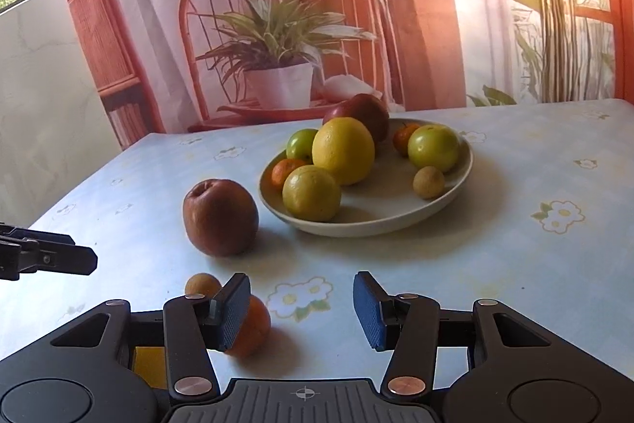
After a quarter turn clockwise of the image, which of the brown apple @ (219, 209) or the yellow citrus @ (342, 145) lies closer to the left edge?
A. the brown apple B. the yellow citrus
A
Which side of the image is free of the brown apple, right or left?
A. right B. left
A
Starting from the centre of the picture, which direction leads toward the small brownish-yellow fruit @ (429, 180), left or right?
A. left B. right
B
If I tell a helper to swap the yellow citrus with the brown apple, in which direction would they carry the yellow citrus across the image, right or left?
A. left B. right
A
